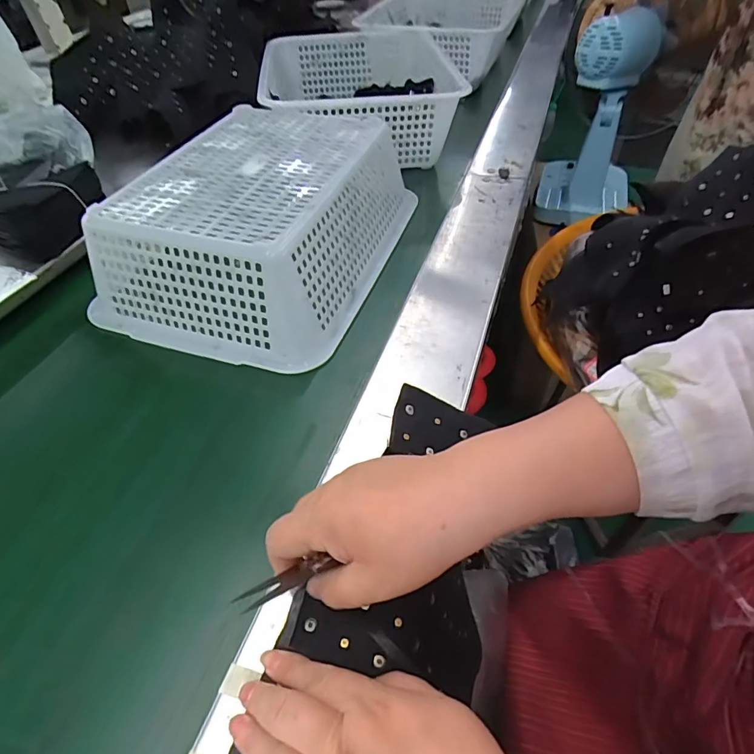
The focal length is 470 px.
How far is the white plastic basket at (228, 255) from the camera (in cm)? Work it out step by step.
Opposite edges: (82, 218), (410, 218)
Actual span ≈ 39.5 cm
Span in pixels = 410 - 82 = 328 px
Depth = focal length × actual span / span in pixels = 470 × 39.5 / 328 = 56.6 cm
